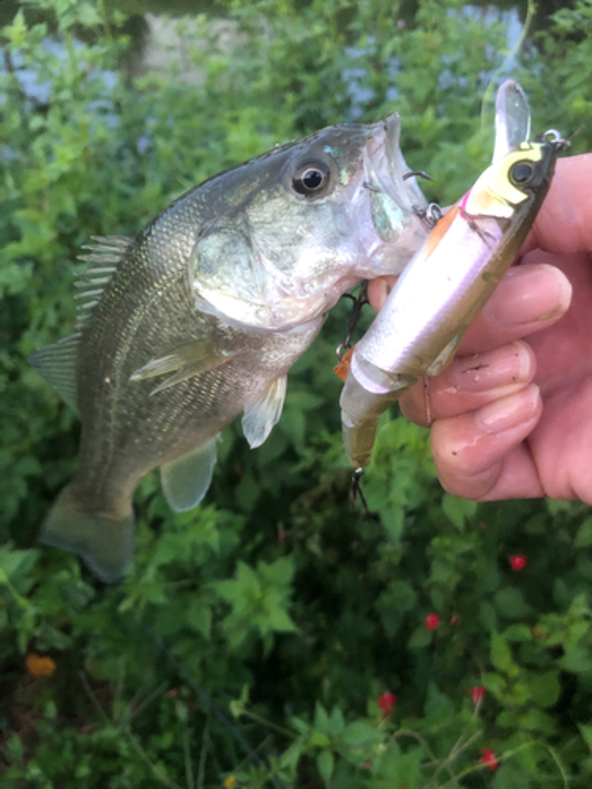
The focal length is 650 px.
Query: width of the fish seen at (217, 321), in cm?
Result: 6.7 centimetres.
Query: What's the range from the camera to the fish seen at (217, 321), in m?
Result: 0.193 metres.
